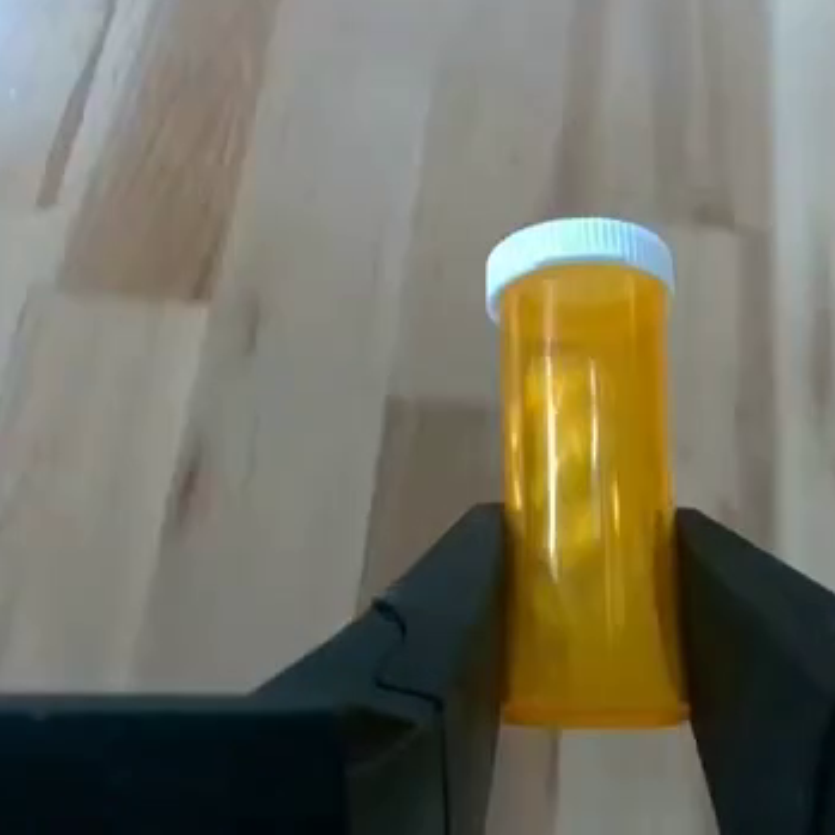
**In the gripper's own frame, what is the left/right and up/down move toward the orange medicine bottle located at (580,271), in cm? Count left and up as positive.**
0.3, 3.7

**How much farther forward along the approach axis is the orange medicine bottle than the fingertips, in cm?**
0.7

